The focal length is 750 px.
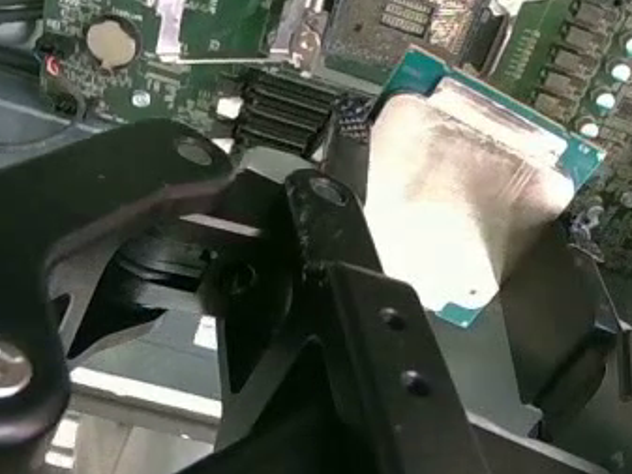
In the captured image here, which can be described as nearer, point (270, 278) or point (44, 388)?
point (44, 388)

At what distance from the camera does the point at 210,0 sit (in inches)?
12.22

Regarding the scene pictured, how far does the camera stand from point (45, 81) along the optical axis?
0.340 meters

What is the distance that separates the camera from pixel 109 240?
0.089 metres

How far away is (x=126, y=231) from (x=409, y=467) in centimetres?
4.4

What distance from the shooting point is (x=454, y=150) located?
139mm

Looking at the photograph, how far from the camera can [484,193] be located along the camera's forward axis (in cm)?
14.3

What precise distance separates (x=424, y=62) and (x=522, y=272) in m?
0.048

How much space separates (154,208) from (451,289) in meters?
0.082

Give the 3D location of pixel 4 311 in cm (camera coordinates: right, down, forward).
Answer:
(-2.7, 0.7, 6.9)

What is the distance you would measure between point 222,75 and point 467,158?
0.209 metres

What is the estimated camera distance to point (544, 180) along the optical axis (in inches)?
5.53

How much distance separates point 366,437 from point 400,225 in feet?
0.272

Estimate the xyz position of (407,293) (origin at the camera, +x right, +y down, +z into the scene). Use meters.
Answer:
(0.011, 0.007, 0.092)

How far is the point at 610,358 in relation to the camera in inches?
4.46

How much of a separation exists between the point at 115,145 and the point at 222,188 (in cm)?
1.5

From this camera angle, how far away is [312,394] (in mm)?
85

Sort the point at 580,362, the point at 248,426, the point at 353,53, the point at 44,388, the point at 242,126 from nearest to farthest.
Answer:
1. the point at 44,388
2. the point at 248,426
3. the point at 580,362
4. the point at 353,53
5. the point at 242,126

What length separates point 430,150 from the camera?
0.140 metres

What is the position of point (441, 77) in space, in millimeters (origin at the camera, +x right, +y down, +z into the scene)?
(23, -29, 134)

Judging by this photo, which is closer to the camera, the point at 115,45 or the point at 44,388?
the point at 44,388

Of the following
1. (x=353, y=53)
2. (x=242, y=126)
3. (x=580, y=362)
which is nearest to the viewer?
(x=580, y=362)

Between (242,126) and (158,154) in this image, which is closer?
(158,154)
